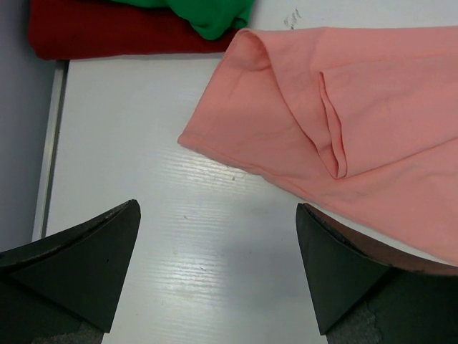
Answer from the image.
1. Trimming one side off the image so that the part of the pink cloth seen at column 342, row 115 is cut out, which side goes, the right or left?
right
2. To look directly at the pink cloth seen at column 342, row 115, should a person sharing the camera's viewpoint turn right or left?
right
